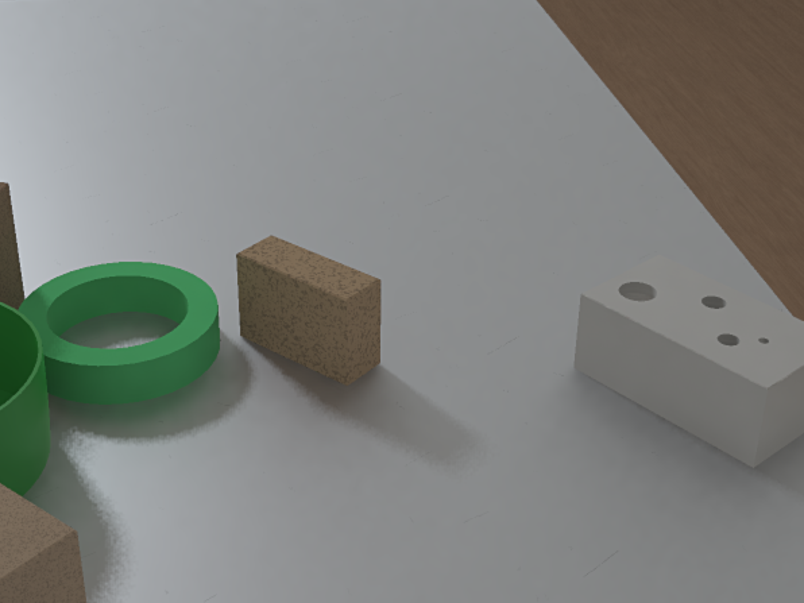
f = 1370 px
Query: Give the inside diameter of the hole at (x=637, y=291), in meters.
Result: 0.02 m
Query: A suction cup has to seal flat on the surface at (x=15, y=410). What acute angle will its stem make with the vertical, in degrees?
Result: 90°
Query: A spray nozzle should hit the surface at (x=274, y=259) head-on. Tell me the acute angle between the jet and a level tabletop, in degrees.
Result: 89°
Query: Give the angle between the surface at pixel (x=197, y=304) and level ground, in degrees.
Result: 0°
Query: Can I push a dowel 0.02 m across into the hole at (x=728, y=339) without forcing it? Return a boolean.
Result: false
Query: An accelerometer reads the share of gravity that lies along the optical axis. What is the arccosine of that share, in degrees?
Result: 59°
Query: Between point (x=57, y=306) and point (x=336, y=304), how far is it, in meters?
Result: 0.16 m
